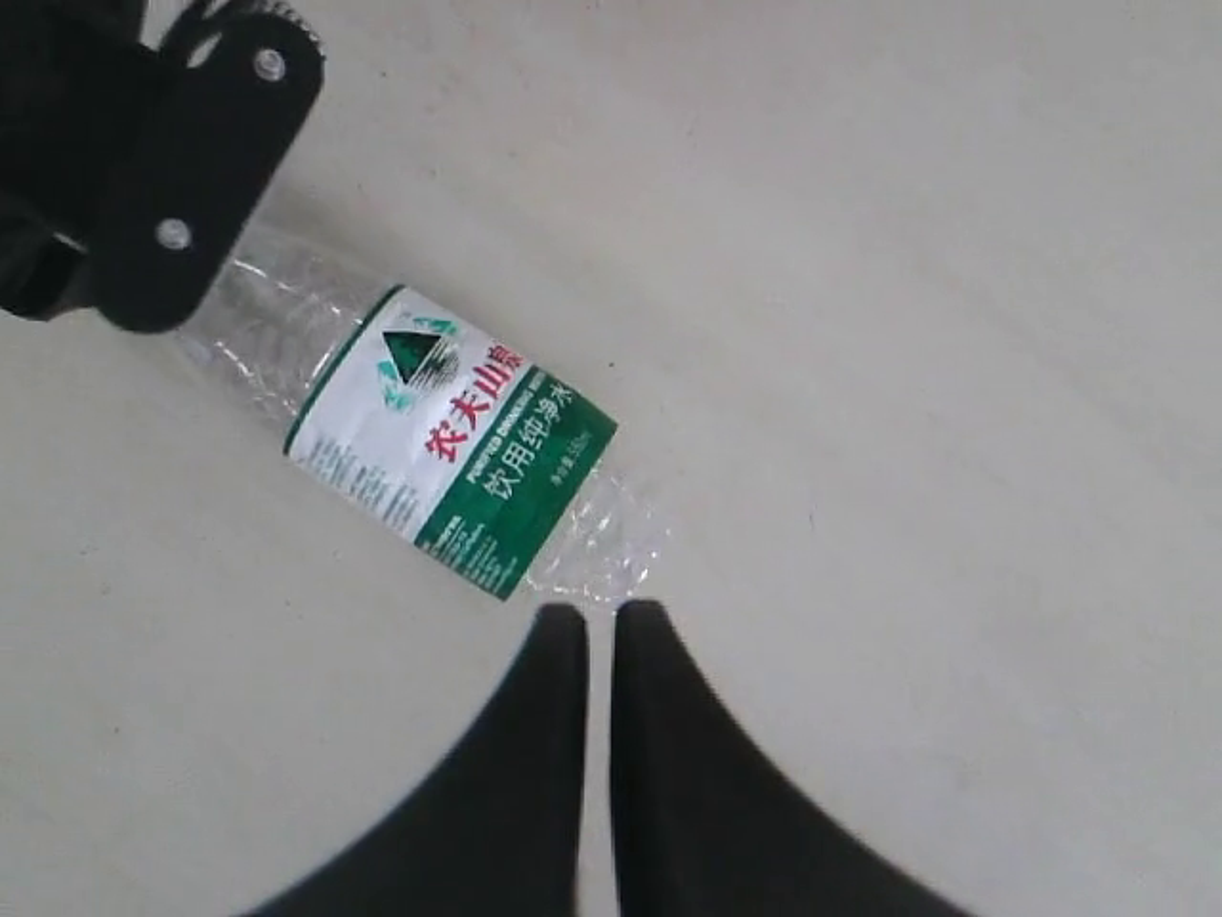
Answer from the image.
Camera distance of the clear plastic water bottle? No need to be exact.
31cm
